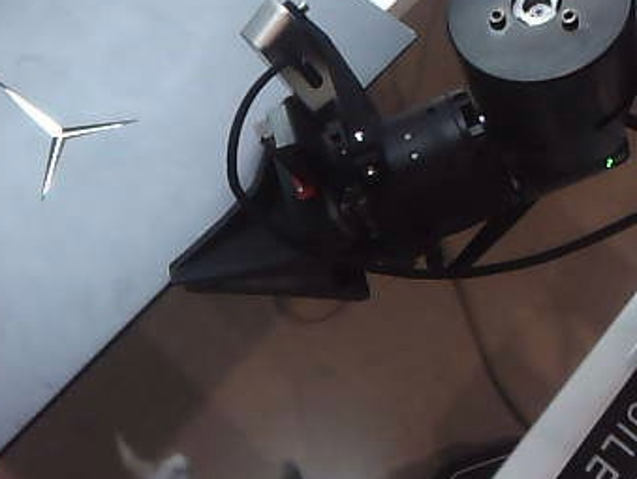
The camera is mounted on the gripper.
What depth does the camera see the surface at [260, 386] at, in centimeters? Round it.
116 cm
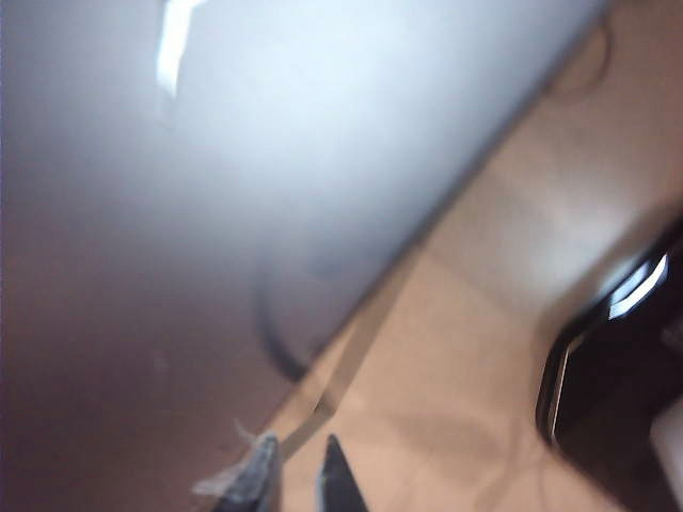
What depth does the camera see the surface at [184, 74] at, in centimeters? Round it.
13 cm
